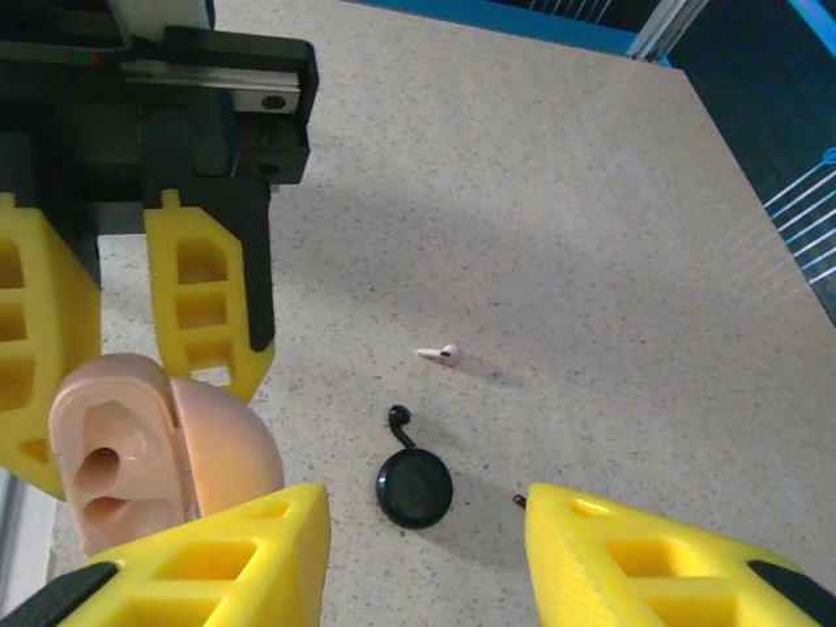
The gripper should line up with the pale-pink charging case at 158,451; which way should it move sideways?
left
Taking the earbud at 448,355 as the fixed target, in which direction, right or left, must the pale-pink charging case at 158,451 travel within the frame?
right
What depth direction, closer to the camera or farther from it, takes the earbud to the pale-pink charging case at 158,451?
closer
